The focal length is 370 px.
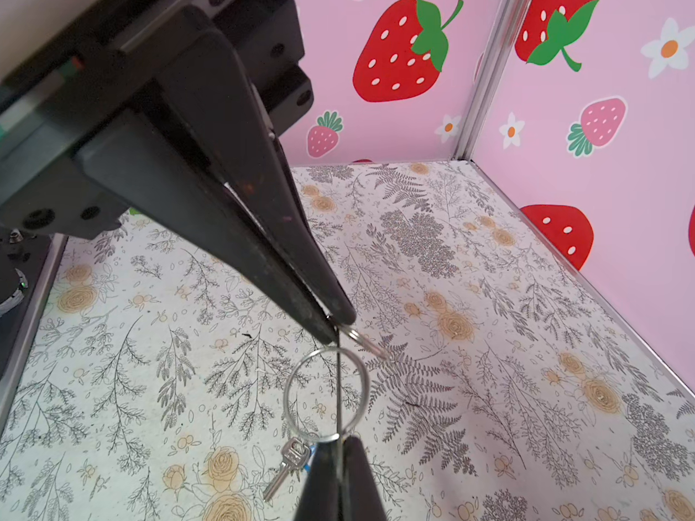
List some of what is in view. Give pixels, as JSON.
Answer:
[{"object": "larger split ring", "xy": [292, 394]}, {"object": "thin wire", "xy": [339, 385]}]

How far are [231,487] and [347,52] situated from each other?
2.063 ft

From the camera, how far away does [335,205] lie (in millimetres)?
621

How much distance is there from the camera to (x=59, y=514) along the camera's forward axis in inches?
11.35

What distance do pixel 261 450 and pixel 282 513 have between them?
0.171ft

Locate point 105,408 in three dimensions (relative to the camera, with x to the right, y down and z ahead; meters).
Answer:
(-0.227, 0.129, 0.347)

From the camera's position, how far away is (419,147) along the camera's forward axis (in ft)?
2.70

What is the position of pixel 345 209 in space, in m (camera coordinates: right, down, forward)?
(-0.004, -0.080, 0.615)

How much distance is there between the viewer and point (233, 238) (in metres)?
0.10

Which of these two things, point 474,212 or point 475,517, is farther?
point 474,212

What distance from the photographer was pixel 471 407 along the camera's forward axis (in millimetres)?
402

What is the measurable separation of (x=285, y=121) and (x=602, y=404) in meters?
0.47

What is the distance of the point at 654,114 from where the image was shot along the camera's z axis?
1.612 ft

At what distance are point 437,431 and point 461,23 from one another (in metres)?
0.65

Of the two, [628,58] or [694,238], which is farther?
[628,58]

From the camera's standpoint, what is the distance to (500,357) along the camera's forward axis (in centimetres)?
45.3

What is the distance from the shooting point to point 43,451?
31.6cm

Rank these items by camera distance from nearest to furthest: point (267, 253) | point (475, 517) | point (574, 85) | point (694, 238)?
point (267, 253)
point (475, 517)
point (694, 238)
point (574, 85)
